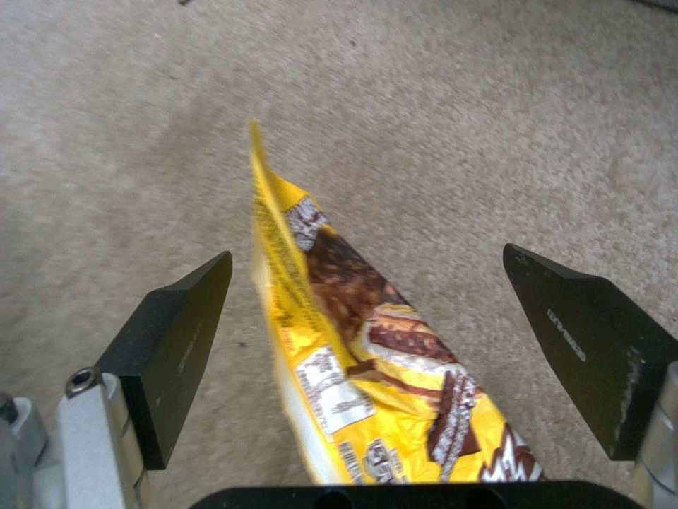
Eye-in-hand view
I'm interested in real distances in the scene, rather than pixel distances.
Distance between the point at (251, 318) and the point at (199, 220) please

73 mm

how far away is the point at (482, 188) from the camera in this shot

238 mm

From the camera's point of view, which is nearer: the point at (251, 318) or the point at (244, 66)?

The point at (251, 318)

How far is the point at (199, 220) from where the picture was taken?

254 mm

